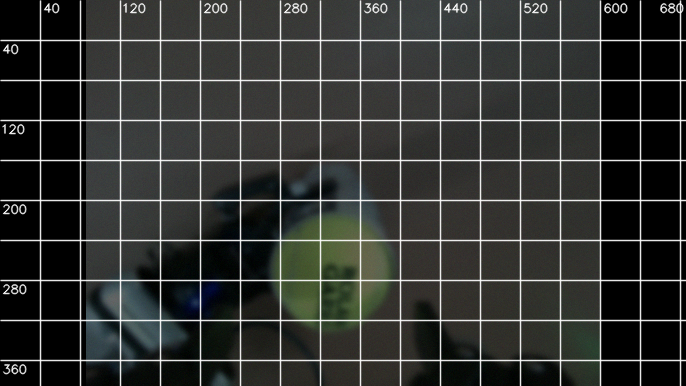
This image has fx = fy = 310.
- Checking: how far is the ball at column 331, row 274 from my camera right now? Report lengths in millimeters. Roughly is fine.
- 178 mm
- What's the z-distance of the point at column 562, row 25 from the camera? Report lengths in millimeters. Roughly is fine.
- 351 mm
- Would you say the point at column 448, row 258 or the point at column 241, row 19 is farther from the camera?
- The point at column 448, row 258
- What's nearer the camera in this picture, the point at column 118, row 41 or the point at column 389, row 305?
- The point at column 118, row 41
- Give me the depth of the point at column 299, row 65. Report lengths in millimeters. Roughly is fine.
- 345 mm
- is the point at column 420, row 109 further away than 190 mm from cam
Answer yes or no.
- Yes
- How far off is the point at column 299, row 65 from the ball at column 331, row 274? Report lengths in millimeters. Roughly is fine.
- 256 mm
